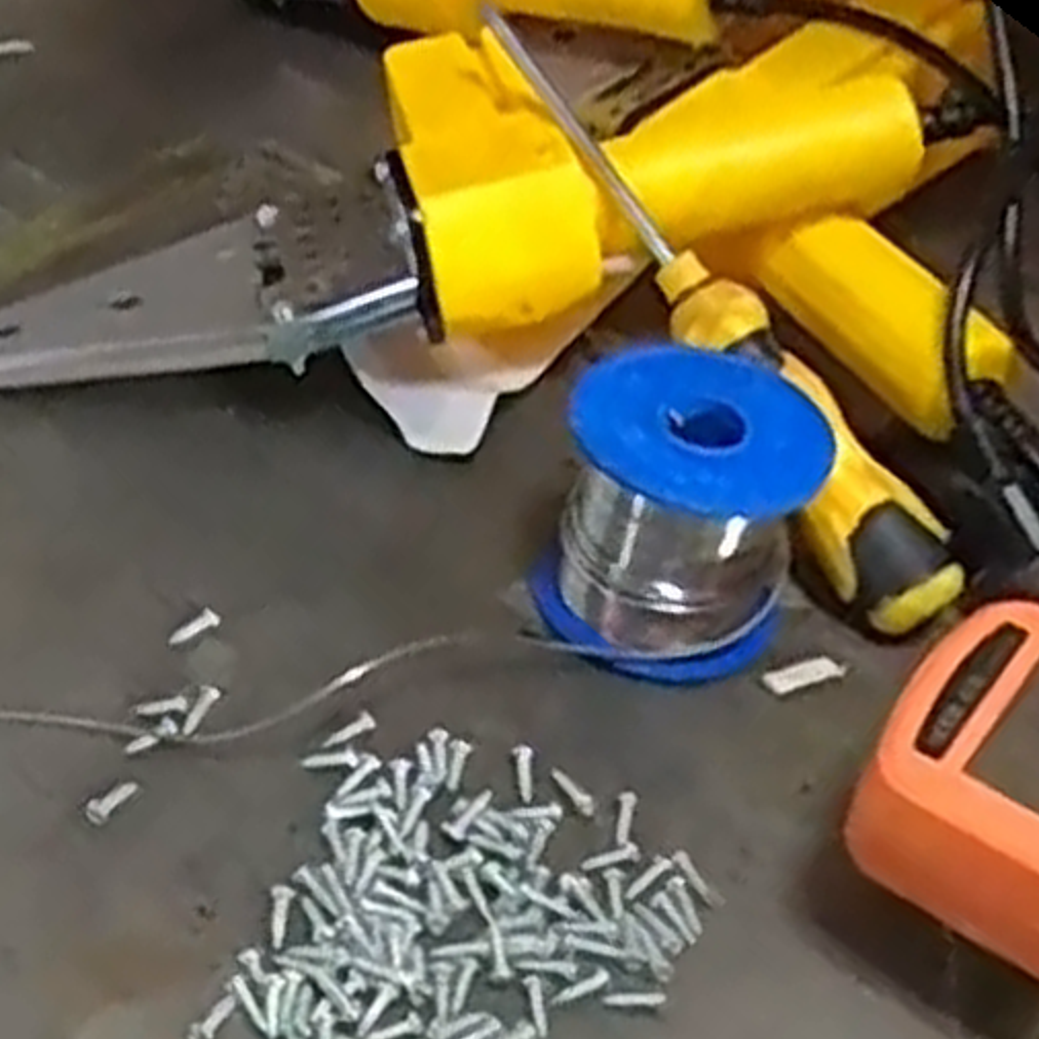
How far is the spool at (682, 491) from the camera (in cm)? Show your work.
Edges: (725, 352), (655, 680)
Real span ≈ 8.7 cm
Span in pixels = √((725 - 655)² + (680 - 352)²) = 335 px
Focal length ≈ 1600 px
Depth = focal length · real span / span in pixels = 1600 · 8.7 / 335 = 41.6 cm
